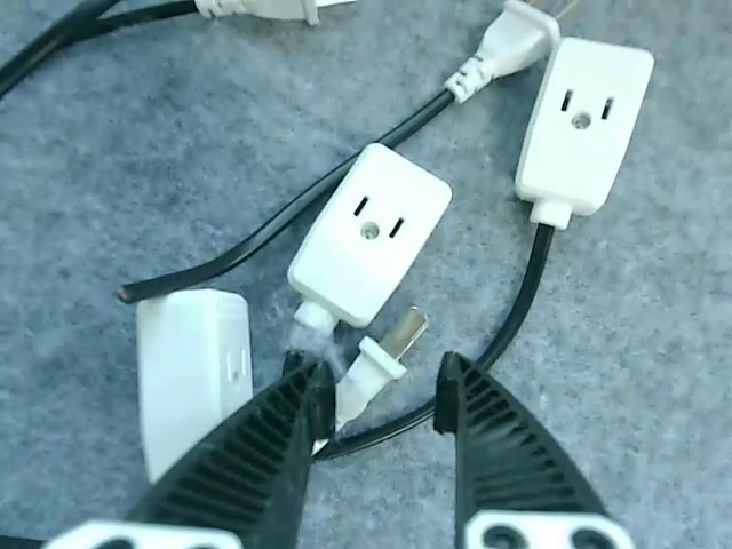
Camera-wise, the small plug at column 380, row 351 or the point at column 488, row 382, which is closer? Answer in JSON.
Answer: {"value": "point at column 488, row 382"}
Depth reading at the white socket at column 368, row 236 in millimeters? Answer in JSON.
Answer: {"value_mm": 148}
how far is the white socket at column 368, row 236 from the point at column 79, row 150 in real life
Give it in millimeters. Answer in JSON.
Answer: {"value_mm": 96}
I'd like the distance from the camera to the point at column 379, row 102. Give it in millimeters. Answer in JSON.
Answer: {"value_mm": 176}
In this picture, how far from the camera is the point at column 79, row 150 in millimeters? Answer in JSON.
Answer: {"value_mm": 162}
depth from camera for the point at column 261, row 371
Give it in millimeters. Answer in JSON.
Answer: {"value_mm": 155}
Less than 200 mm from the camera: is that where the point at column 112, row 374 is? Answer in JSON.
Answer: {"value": true}
